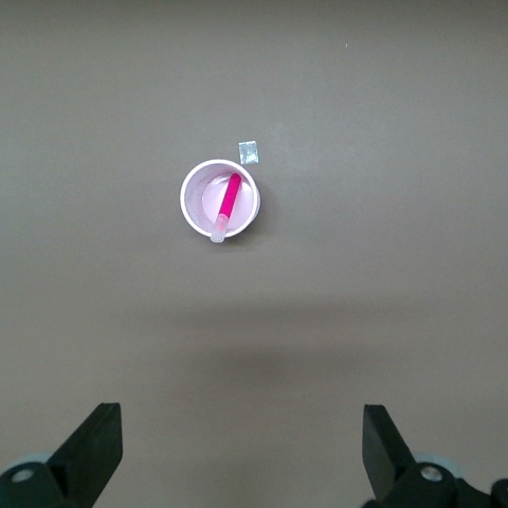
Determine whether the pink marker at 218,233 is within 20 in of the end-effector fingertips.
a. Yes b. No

a

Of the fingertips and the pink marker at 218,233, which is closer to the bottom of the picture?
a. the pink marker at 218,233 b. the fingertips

b

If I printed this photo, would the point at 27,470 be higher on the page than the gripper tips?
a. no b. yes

a

